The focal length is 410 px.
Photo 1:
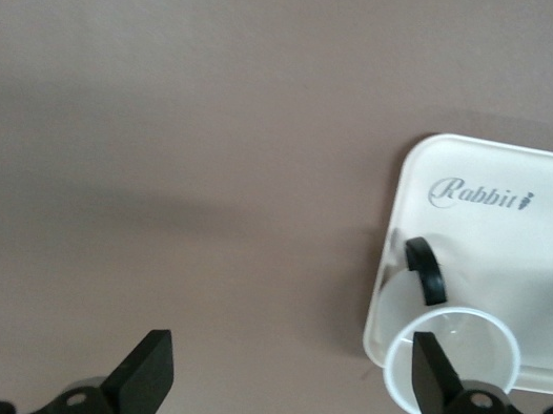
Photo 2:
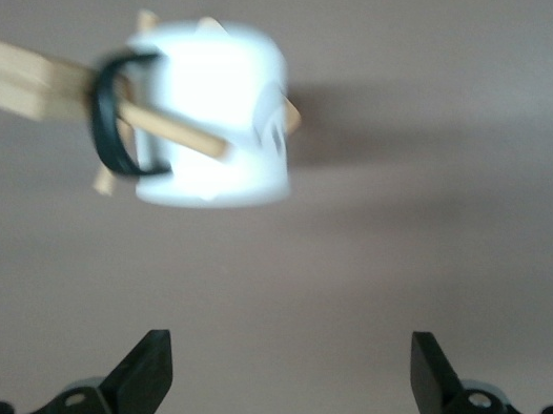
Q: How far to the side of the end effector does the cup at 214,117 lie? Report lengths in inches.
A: 1.7 inches to the left.
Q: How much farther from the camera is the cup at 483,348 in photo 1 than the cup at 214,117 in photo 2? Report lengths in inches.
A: 4.4 inches.
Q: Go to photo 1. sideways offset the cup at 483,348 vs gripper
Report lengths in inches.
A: 5.6 inches to the right.
